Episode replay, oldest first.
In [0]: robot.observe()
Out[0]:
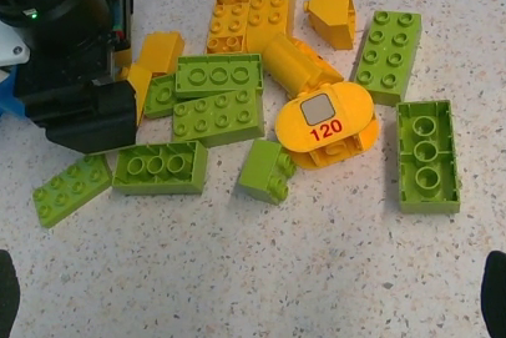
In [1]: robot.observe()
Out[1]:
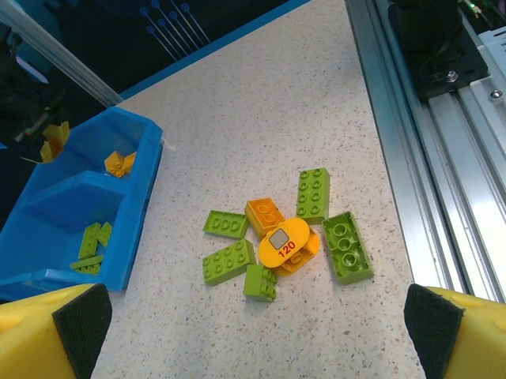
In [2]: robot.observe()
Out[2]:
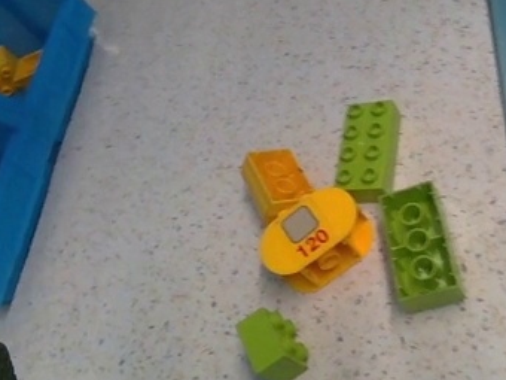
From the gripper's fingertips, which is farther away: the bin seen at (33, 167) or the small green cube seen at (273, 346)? bin
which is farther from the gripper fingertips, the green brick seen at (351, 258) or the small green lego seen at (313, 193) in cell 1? small green lego
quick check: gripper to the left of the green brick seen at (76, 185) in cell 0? no
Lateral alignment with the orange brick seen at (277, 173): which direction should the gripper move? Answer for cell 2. left
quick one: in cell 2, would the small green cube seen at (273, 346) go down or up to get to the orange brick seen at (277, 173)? up
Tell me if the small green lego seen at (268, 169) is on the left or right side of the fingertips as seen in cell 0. right
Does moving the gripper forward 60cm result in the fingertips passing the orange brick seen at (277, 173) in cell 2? yes
